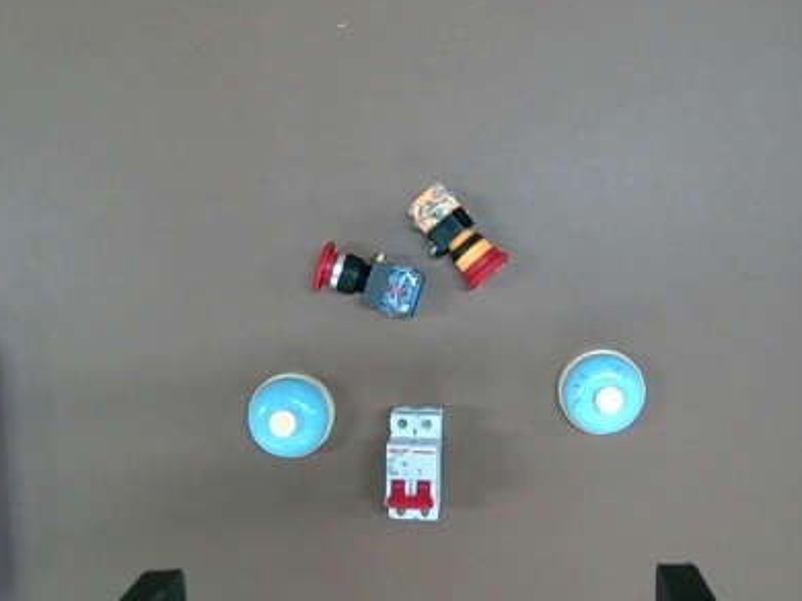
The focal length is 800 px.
max dimension of the white circuit breaker at (x=416, y=427) = 7.8 cm
width of the white circuit breaker at (x=416, y=427) in scene = 3.7 cm
depth of the white circuit breaker at (x=416, y=427) = 56.7 cm
